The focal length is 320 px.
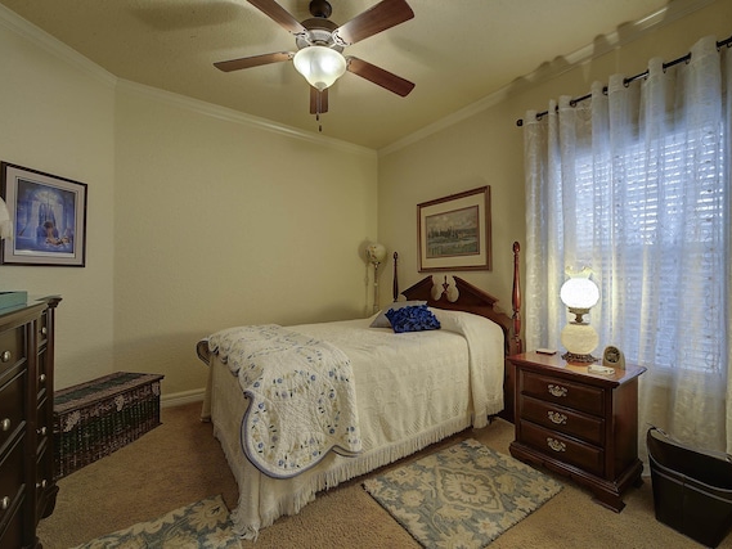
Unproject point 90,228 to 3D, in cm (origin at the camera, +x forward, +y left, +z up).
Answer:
(255, 214, 36)

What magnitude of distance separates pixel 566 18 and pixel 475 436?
282cm

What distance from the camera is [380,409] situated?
6.08ft

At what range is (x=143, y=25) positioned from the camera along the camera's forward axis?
6.83 ft

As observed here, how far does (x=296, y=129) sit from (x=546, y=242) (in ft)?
9.07

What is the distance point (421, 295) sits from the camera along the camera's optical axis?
11.3ft

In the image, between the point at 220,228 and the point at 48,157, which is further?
the point at 220,228

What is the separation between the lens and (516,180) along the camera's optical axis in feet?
8.72

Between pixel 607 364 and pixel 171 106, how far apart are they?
12.7 ft

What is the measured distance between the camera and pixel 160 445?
225 centimetres

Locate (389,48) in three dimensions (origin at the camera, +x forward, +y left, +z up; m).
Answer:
(2.23, -0.17, 1.58)

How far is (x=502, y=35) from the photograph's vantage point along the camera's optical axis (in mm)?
2087

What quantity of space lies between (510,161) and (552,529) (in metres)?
2.52

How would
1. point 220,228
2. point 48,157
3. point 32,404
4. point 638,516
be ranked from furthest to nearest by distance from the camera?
point 220,228
point 48,157
point 638,516
point 32,404

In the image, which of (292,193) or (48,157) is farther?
(292,193)

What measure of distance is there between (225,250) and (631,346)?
3.33 m

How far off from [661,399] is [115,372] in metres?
3.87

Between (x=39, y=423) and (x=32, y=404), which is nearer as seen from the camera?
(x=32, y=404)

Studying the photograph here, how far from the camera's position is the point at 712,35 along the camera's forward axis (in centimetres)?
165

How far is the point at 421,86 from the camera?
8.89ft

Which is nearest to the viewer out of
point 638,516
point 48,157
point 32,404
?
point 32,404

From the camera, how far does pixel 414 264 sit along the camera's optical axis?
3.68 metres

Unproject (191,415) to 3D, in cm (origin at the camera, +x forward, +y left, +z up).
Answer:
(273, 146, -119)
